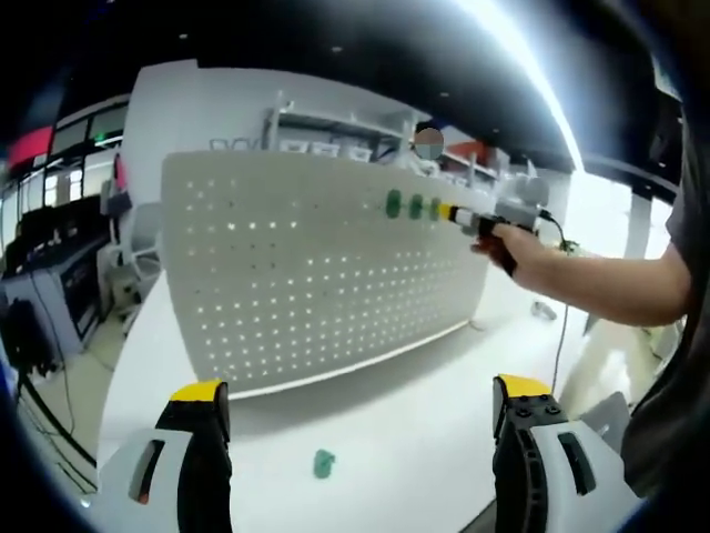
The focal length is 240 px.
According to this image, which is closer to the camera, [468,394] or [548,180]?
[468,394]

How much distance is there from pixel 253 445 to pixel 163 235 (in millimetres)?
304

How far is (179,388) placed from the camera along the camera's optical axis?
0.298 meters

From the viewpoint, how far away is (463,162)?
3223 millimetres

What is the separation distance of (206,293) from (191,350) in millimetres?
95

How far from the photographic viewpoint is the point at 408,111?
2.474 m

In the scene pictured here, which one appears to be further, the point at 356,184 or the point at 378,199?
the point at 378,199

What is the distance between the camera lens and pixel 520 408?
6.4cm

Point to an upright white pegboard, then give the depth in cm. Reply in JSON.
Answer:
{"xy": [300, 267], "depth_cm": 31.0}

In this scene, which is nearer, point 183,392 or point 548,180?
point 183,392

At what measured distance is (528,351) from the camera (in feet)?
1.668

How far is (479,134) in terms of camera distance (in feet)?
11.360

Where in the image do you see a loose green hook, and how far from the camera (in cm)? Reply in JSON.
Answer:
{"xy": [323, 463], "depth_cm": 23.5}

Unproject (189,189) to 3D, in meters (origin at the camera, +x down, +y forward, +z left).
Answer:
(-0.091, 0.200, 0.187)

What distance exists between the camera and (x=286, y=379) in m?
0.366

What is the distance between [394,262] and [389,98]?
348.0cm

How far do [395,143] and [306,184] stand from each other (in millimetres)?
3069

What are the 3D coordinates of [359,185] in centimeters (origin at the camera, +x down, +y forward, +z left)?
(-11.9, 31.3, -0.2)

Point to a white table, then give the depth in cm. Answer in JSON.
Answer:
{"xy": [399, 428], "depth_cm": 31.3}

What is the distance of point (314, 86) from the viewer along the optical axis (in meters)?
2.235
